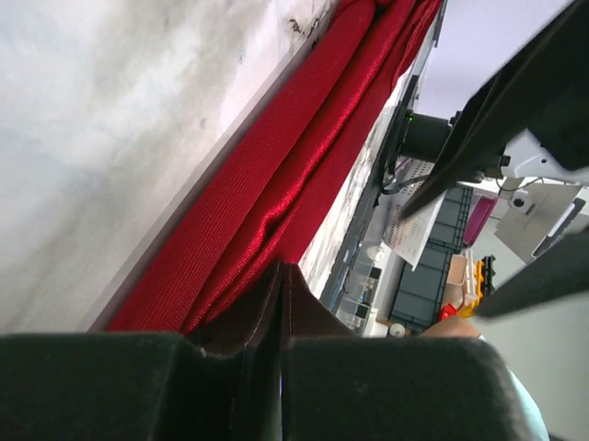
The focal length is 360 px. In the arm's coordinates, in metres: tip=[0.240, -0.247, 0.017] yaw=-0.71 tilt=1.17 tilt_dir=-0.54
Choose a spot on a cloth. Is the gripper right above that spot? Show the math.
Cloth: pixel (262, 207)
Where the gripper would land: (266, 265)
Error right in the picture: about -0.016 m
Error up in the picture: about 0.046 m
Picture right, in the arm's axes = (cos(yaw), sin(yaw)) = (cos(-0.71), sin(-0.71)) = (0.758, -0.652)
Picture up, in the arm's axes = (-sin(yaw), cos(yaw)) = (0.652, 0.758)
Move = error right * picture right + error up * picture up = -0.016 * (0.758, -0.652) + 0.046 * (0.652, 0.758) = (0.018, 0.045) m
Goal = tip + move = (0.240, -0.247) + (0.018, 0.045) = (0.258, -0.202) m
Length of the move = sqrt(0.018^2 + 0.045^2) = 0.048 m
Lined up (within 0.02 m)? 0.048 >= 0.02, so no
